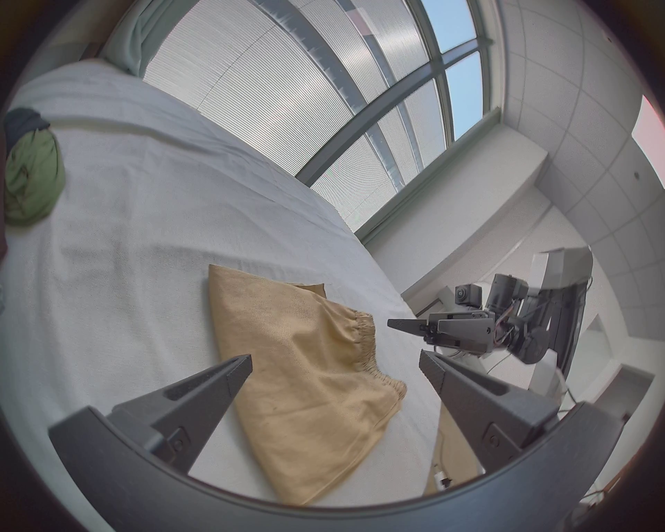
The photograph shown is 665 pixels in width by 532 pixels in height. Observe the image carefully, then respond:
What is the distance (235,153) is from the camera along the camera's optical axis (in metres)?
0.544

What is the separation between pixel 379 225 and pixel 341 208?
0.537 metres

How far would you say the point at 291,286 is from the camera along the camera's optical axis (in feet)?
0.775

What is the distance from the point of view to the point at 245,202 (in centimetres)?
37.1

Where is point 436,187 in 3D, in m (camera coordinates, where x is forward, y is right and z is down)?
(1.757, 1.176, -0.891)

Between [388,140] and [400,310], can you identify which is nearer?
[400,310]

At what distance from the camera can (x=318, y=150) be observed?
1.232 m

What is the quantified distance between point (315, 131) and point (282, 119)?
267 mm

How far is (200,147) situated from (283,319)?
1.674 ft

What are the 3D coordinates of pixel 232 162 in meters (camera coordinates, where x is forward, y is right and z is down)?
(0.472, -0.313, -0.329)

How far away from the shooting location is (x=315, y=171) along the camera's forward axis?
125.8 centimetres

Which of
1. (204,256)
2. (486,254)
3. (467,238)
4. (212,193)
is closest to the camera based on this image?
(204,256)

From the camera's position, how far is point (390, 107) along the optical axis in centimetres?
104.3

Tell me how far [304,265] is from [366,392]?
0.901 ft

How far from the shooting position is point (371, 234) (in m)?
2.027

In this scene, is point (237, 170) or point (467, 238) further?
point (467, 238)

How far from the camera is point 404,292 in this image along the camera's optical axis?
1.887 meters

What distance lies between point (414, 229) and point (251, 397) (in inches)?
81.61

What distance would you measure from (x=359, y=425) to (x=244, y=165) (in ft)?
2.368

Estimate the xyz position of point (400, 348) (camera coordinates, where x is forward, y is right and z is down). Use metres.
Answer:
(0.468, 0.195, 0.236)

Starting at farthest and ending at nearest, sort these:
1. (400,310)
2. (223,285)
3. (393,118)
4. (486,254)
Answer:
1. (486,254)
2. (393,118)
3. (400,310)
4. (223,285)

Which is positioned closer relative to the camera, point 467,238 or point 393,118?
point 393,118

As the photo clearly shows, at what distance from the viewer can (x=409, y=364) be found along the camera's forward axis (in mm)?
444
